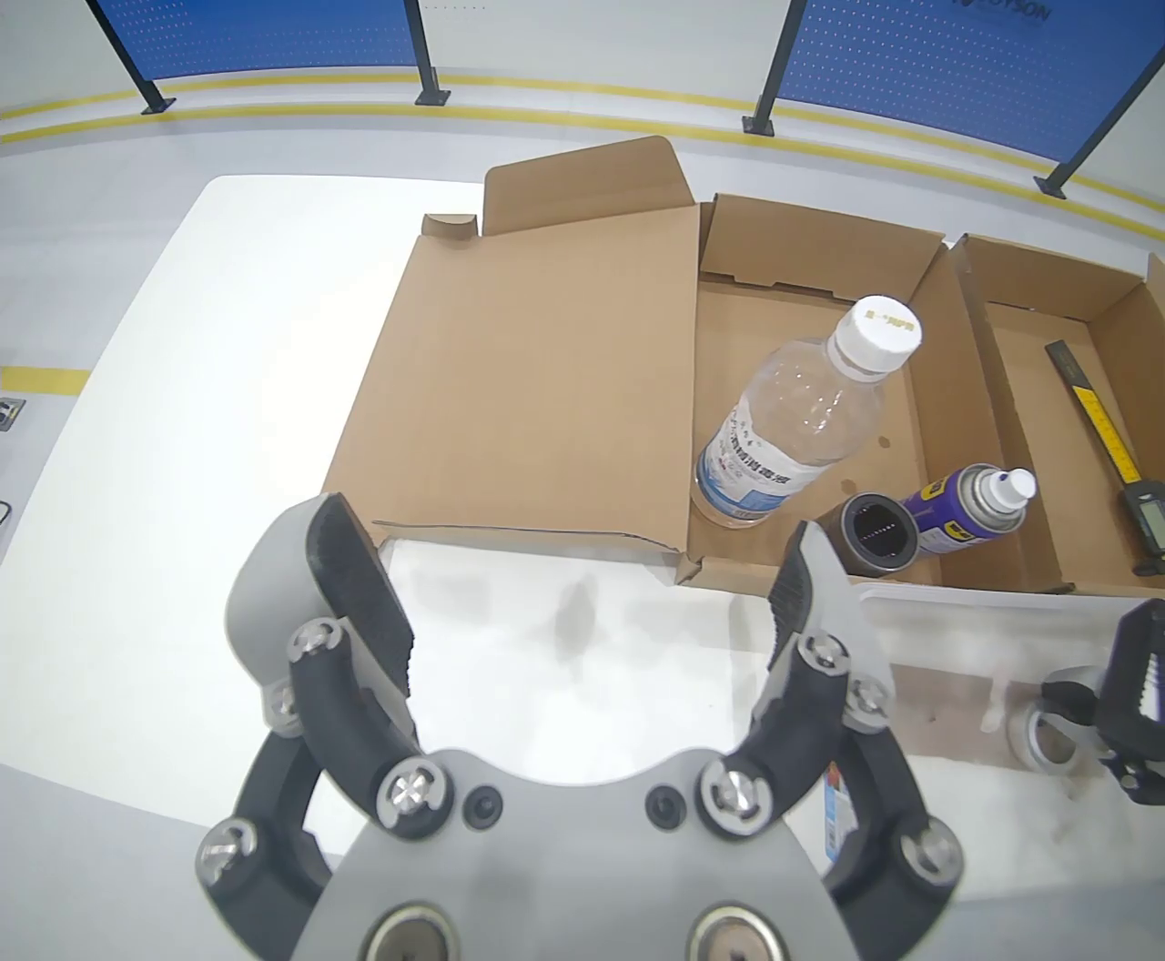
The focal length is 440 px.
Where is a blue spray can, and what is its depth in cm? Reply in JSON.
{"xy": [960, 510], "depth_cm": 24.1}
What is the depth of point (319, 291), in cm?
40.6
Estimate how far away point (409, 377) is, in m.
0.360
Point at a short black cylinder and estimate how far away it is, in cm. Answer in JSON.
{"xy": [876, 531], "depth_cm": 27.1}
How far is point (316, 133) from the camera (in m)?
1.765
